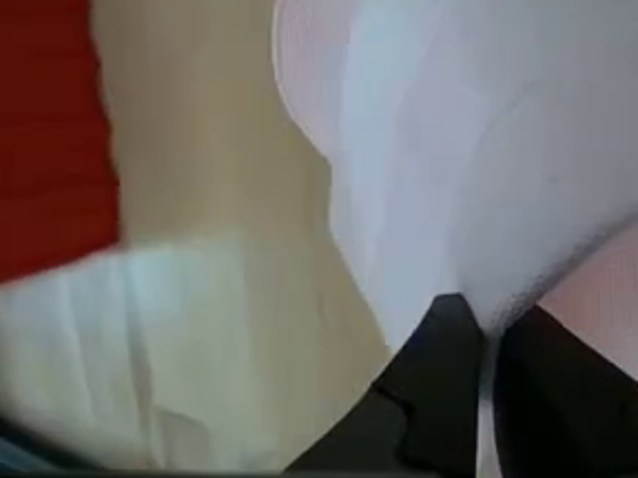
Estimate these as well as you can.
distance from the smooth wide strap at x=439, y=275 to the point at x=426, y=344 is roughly 26 millimeters
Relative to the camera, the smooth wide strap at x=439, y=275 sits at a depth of 108 millimeters.
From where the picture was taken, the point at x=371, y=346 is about 282 millimeters away.
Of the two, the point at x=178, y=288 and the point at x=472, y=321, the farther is the point at x=178, y=288.
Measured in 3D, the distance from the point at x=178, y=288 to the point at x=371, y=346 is 126 millimeters.
